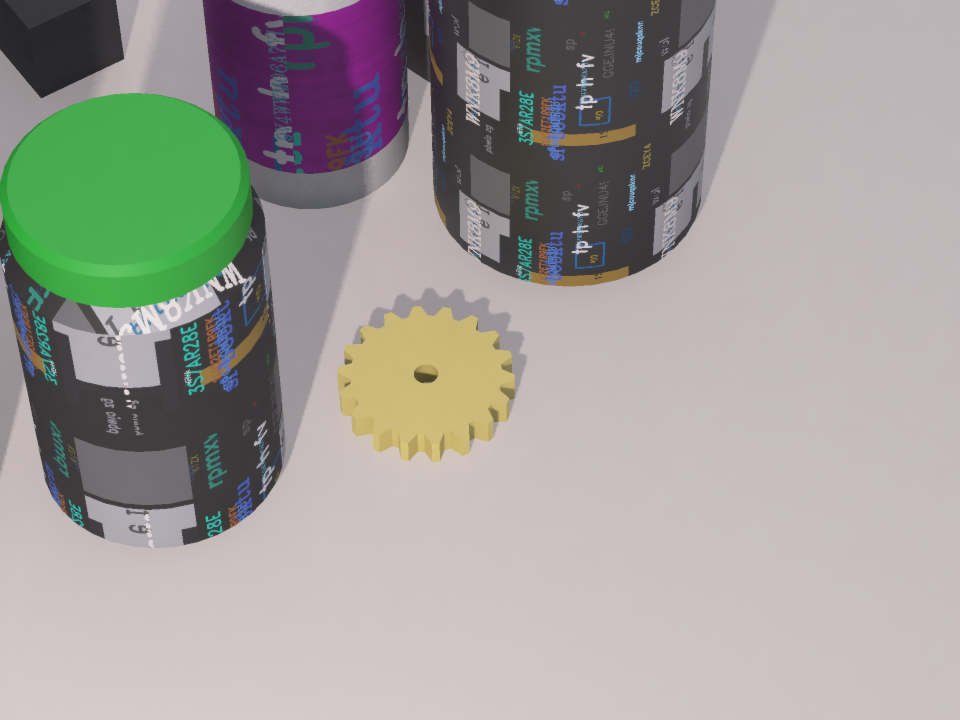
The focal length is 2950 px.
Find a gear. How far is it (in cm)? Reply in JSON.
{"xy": [426, 383], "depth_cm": 79.4}
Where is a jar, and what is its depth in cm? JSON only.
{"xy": [144, 318], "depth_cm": 69.5}
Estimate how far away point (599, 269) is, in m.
0.814
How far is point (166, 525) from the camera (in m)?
0.755
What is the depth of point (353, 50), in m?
0.801
